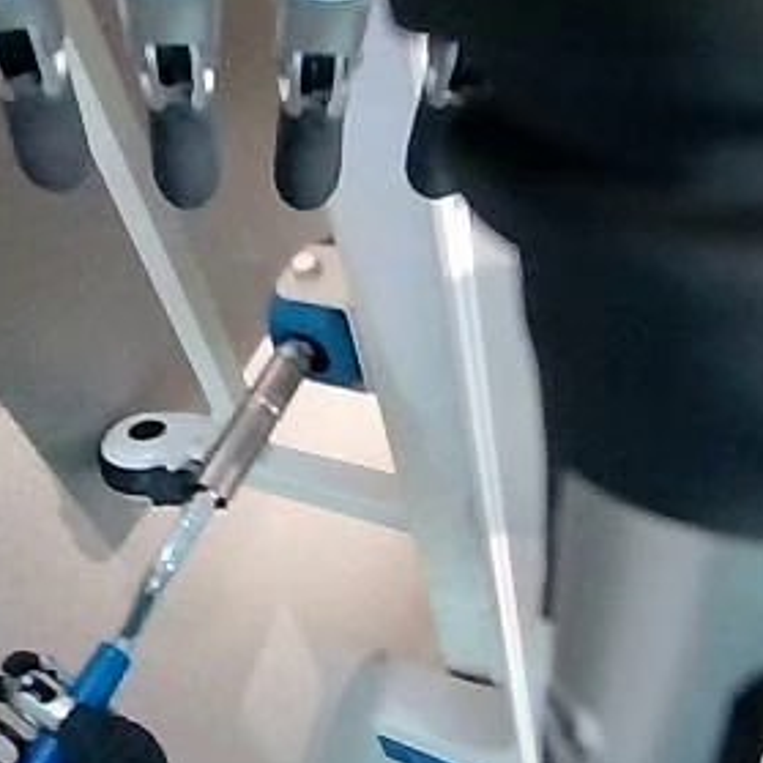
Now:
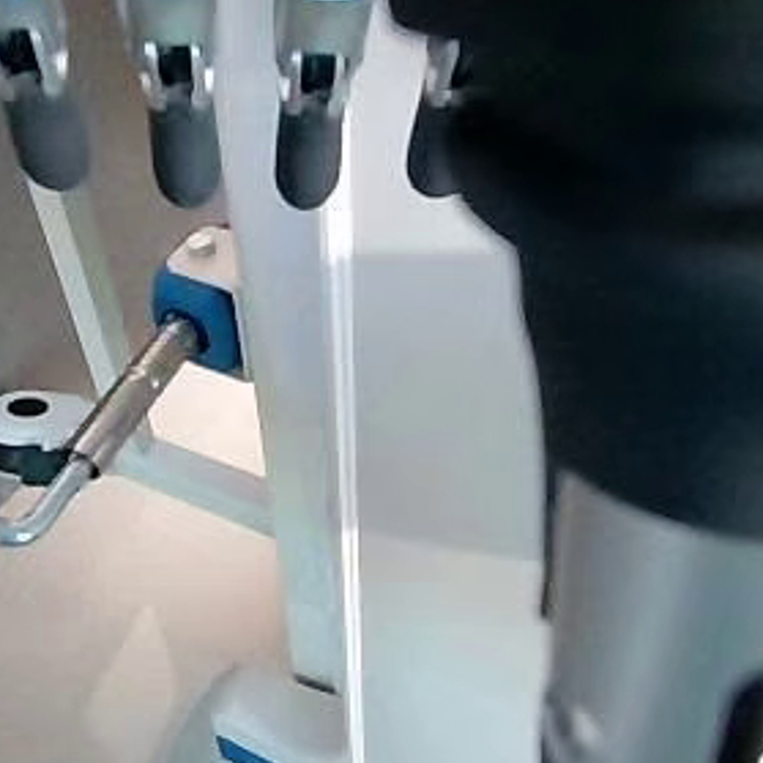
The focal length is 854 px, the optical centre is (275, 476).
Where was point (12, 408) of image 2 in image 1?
[132, 432]
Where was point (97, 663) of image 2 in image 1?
[243, 666]
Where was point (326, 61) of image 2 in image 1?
on the gripper
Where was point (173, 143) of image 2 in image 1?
on the gripper
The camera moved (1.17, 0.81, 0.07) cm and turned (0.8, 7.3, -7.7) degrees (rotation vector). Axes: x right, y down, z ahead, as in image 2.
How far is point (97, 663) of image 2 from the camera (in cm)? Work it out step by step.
Same point in image 1: (243, 666)
Lens distortion: small
Corrected for the turn = (243, 666) rotated by (-0.8, -7.3, 7.7) degrees = (106, 668)
Disparity in x = 106 - 97 = 9 px, too small to triangulate
Estimated depth ≈ 111.3 cm
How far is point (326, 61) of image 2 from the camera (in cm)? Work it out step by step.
Same point in image 1: it moves with the camera, so can't triangulate
Estimated depth ≈ 15.9 cm
